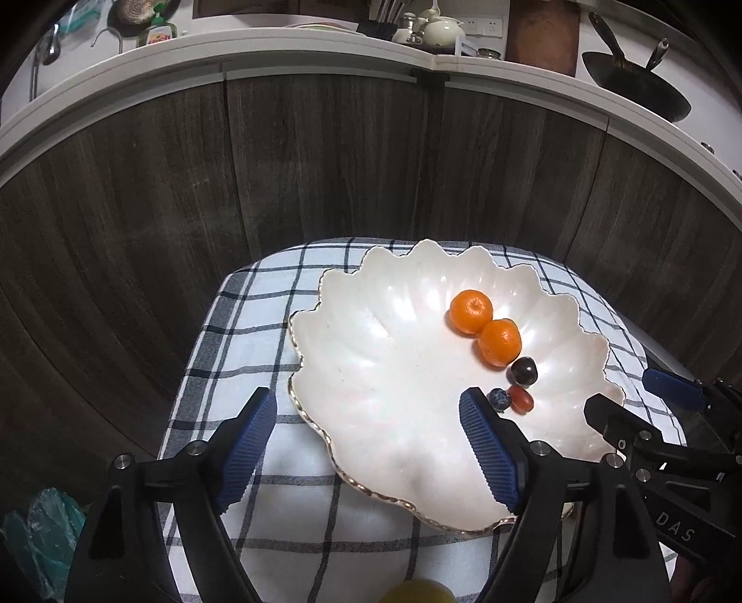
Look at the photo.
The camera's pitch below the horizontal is 42 degrees.
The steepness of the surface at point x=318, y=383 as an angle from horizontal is 61 degrees.
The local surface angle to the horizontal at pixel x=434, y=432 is 3 degrees.
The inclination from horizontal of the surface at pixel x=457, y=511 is 64 degrees.
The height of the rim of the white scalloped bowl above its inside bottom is 6.2 cm.
